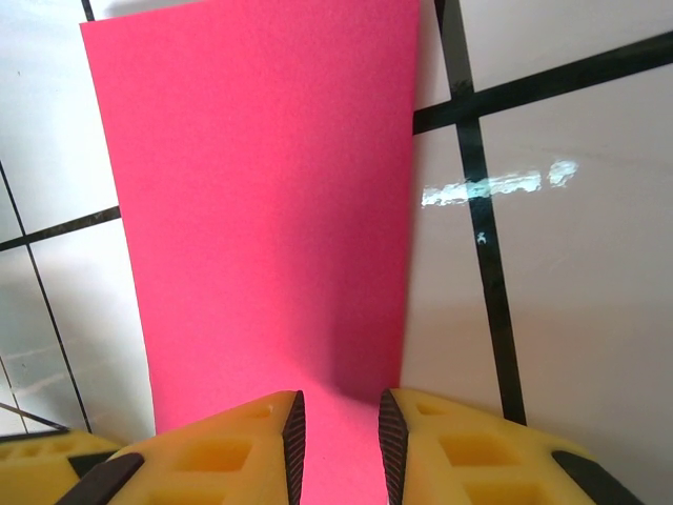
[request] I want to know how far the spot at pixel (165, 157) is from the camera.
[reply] Maybe 0.114 meters.
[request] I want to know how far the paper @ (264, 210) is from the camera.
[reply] Maybe 0.099 meters.
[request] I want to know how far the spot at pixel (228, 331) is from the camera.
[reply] Maybe 0.118 meters.
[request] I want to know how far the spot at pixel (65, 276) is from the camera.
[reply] Maybe 0.171 meters.
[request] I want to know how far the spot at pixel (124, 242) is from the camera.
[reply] Maybe 0.139 meters.
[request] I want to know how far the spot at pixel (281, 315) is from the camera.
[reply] Maybe 0.105 meters.
